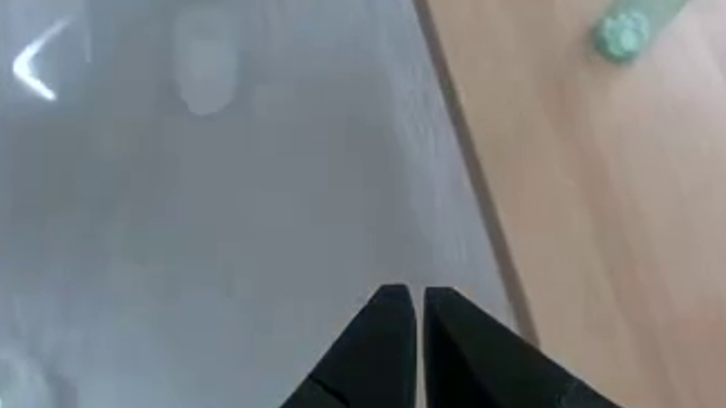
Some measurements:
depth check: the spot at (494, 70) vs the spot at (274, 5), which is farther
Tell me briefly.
It's the spot at (274, 5).

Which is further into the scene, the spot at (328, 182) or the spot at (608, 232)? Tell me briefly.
The spot at (328, 182) is deeper.

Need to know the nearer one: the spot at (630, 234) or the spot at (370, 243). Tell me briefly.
Closer: the spot at (630, 234)

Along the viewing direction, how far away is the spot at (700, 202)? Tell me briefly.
26.4 cm from the camera.

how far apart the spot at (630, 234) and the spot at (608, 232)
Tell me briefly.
Just about 0.8 cm.

